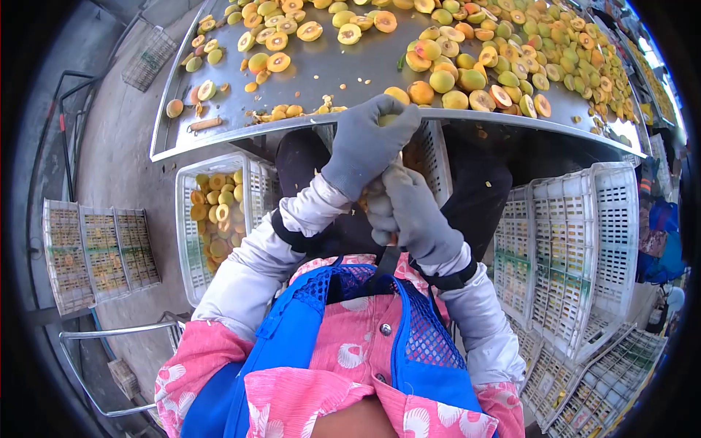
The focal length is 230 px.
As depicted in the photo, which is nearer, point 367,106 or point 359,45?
point 367,106

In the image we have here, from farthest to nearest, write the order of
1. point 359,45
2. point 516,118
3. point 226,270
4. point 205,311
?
point 359,45
point 516,118
point 226,270
point 205,311

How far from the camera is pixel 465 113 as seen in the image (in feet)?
1.30

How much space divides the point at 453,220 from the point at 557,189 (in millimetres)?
332

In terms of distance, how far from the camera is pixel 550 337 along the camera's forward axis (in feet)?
1.27

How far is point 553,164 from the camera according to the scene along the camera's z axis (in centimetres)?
96.2

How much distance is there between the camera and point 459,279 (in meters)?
0.24

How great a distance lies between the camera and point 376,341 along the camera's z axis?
0.691ft

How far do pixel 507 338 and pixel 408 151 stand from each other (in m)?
0.67

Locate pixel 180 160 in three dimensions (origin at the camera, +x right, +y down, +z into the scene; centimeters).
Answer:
(-99.3, -28.5, 98.3)

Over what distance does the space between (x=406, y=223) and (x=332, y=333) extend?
15.0 cm

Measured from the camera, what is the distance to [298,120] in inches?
16.51

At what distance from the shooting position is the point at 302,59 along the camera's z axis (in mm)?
476

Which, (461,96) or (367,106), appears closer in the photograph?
(367,106)

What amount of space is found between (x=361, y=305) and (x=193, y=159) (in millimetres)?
1159

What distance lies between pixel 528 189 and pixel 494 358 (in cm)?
56.7

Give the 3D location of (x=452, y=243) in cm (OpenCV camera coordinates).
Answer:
(11.1, 3.8, 23.5)

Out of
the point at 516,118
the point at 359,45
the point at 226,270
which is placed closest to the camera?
the point at 226,270

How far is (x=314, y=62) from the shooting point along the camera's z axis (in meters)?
0.47

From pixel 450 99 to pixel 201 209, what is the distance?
892mm

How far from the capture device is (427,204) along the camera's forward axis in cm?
24.3

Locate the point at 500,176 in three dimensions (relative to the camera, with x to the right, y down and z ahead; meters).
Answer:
(0.319, -0.074, 0.412)

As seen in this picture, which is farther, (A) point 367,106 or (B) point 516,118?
(B) point 516,118
